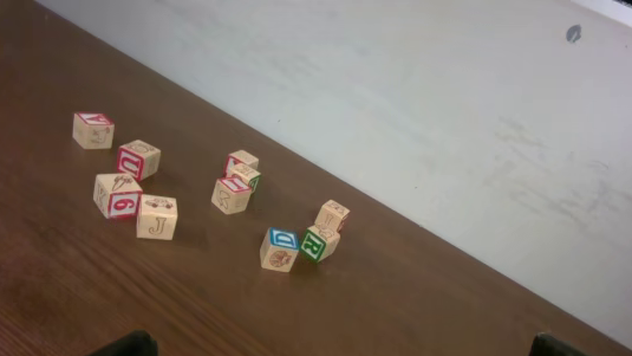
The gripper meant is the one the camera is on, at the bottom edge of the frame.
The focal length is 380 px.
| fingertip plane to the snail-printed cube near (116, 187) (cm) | 25.1 |
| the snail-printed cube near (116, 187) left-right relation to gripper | left |
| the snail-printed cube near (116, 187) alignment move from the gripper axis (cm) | 20.6 to the left; 5.3 down |
